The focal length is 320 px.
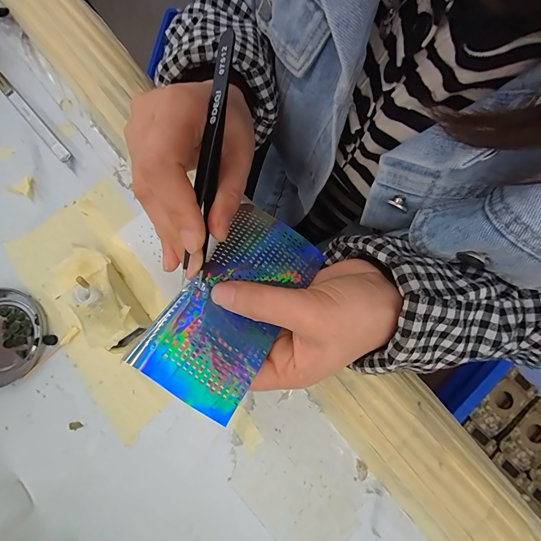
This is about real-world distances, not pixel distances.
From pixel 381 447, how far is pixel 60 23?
49.0 cm

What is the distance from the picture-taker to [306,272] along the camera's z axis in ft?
0.706

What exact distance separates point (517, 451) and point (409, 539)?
31.9 cm

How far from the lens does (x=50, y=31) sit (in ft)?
1.043

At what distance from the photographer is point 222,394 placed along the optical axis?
0.175 m

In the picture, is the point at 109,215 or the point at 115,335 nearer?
the point at 115,335

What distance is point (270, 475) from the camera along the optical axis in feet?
0.802

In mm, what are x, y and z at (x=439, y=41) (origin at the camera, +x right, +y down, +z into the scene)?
(80, -109, 151)

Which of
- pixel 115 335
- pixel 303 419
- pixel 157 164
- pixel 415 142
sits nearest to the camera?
pixel 157 164

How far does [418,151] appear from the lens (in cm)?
17.4

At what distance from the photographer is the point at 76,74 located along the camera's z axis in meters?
0.310

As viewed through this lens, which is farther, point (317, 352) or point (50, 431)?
point (50, 431)

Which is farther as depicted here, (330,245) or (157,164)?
(330,245)

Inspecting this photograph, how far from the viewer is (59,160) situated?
294 millimetres

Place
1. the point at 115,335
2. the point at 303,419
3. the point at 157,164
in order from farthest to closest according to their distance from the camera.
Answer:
the point at 303,419 > the point at 115,335 > the point at 157,164

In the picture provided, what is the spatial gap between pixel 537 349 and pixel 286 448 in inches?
7.92

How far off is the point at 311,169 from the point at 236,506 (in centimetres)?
28.3

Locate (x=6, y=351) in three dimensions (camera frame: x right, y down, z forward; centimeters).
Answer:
(-21.8, 6.7, 26.3)

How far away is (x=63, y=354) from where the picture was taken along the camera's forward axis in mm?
264

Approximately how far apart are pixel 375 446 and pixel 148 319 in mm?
206

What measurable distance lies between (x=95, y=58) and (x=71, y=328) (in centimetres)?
26.0

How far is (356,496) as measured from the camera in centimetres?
24.1

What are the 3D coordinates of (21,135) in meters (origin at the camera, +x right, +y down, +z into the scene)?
(-0.235, -0.127, 0.301)
